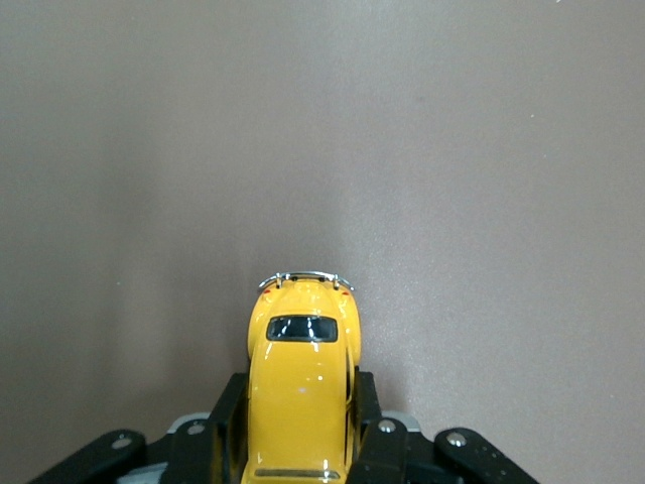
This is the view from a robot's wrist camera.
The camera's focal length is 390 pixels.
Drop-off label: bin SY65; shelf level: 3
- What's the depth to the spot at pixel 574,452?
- The picture puts the spot at pixel 574,452 at a depth of 16.3 cm.
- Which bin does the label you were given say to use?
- Bin SY65
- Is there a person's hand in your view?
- No, there isn't.
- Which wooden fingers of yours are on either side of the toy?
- The fingers on either side of the toy are black with metal screws and don't look wooden.
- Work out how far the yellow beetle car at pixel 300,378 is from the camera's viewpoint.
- The yellow beetle car at pixel 300,378 appears at a camera distance of 13.0 cm.
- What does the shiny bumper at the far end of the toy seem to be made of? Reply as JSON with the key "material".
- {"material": "shiny chrome-like metal or plastic"}
